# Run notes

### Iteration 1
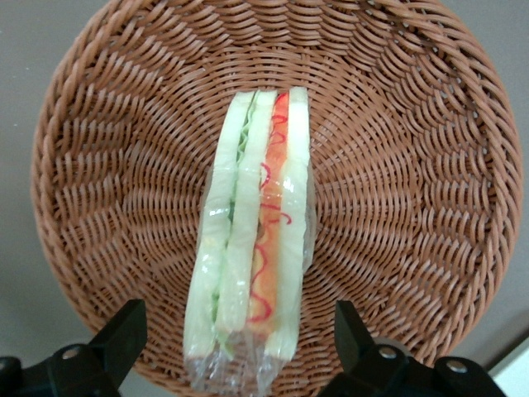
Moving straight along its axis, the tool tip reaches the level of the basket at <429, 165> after 6.1 cm.

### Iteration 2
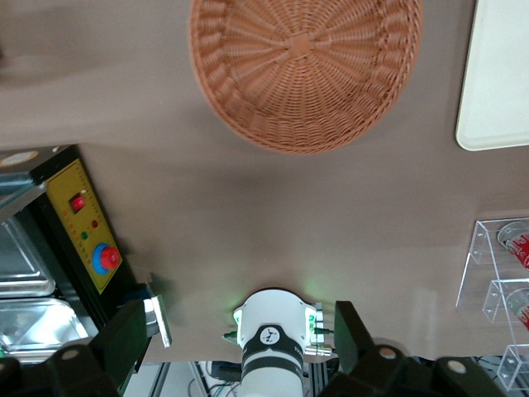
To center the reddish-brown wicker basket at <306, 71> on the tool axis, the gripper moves 7.1 cm right and 18.9 cm up.
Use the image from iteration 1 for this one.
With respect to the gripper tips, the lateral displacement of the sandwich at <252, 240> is 0.6 cm right.
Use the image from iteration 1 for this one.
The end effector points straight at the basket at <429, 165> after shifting 12.1 cm right and 6.8 cm up.
